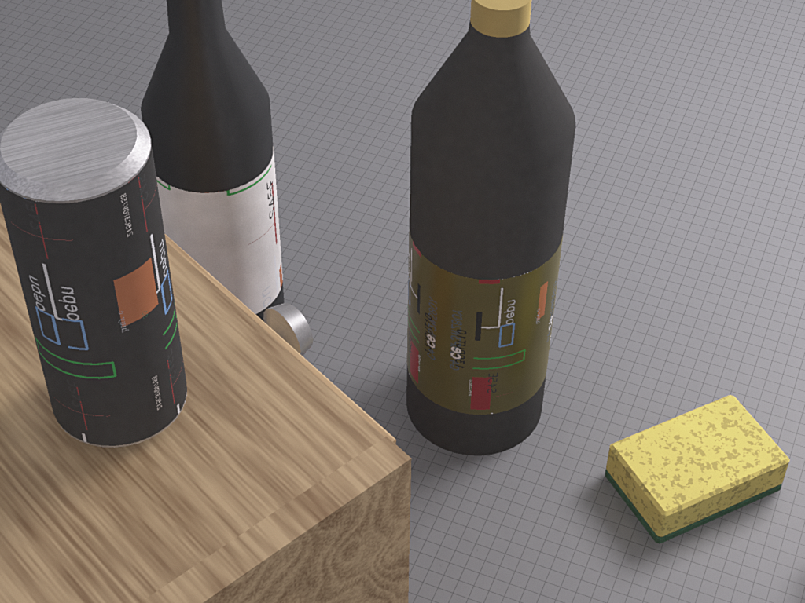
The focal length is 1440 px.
Which is the more faraway one, the can located at (94, 268) or the sponge located at (695, 468)?
The sponge
Find the depth of the bottle located at (485, 235).
0.772 m
What depth does the camera see point (253, 398) at?
0.578 m
If you stretched a string from point (463, 14) straight to the can located at (94, 268), how long would it be?
0.809 m
Please determine how far apart the bottle located at (485, 235) and the sponge located at (695, 468) are.
0.208 m
Estimate the depth separation of point (650, 91) relative to point (547, 288).
0.346 m
